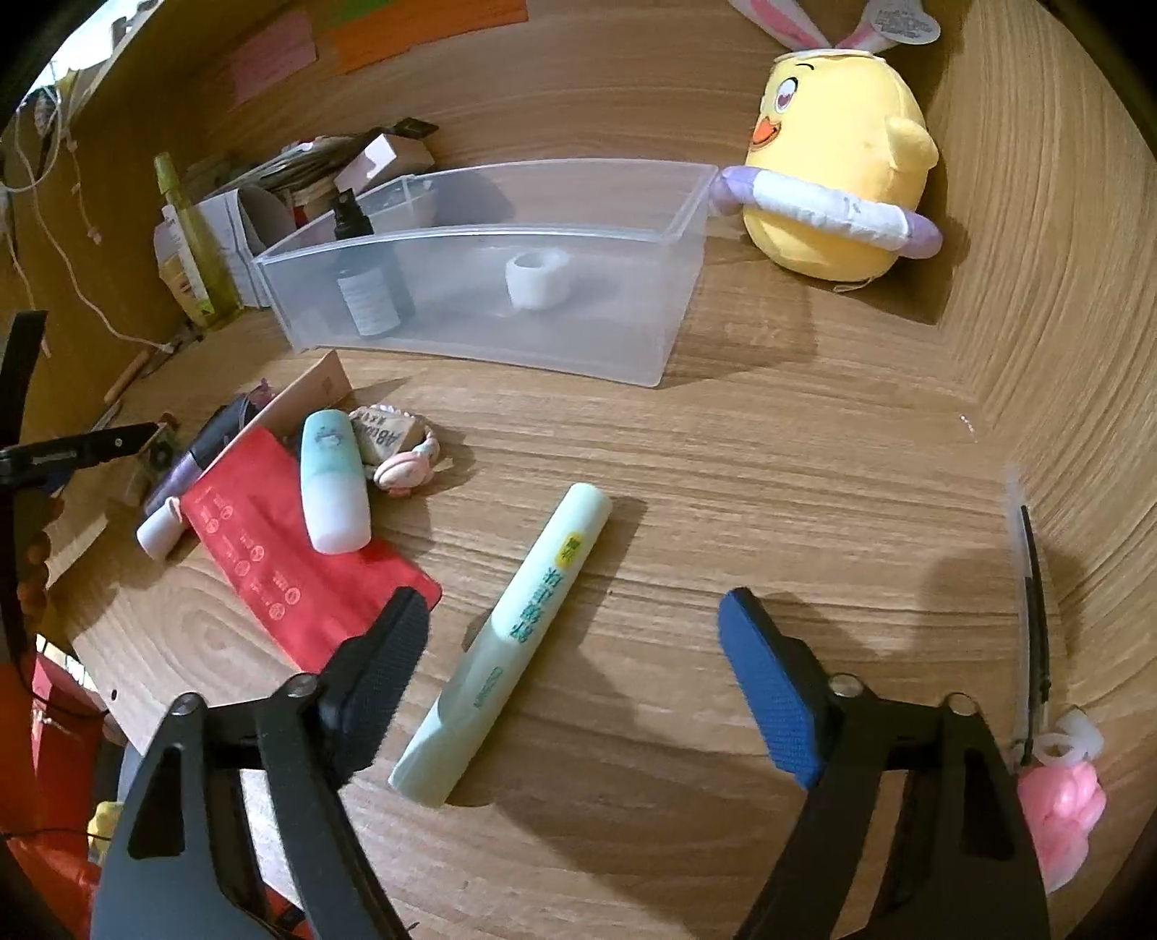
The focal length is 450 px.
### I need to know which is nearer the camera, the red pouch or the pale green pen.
pale green pen

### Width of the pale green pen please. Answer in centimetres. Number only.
1.6

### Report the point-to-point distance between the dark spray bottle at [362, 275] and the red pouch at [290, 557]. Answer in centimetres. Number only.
14.5

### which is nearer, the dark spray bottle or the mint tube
mint tube

